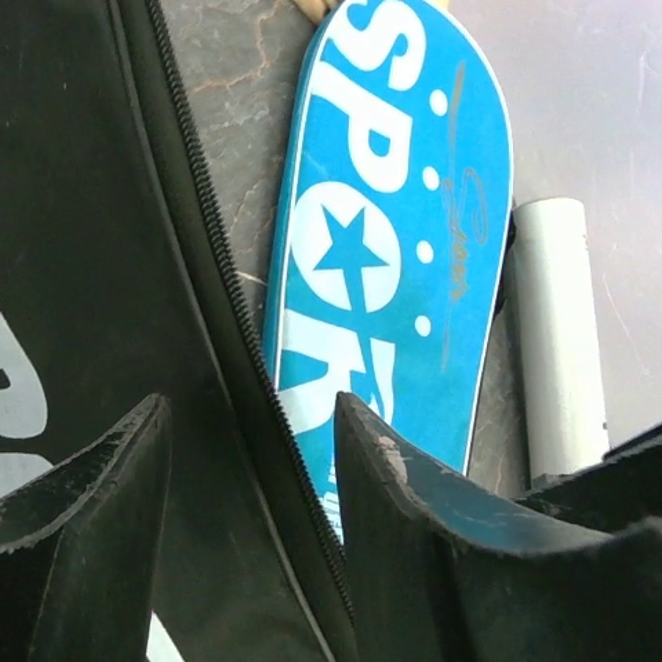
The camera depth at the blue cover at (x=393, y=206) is 46 cm.
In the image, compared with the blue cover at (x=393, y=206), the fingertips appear lower.
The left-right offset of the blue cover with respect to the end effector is 11 cm to the right.
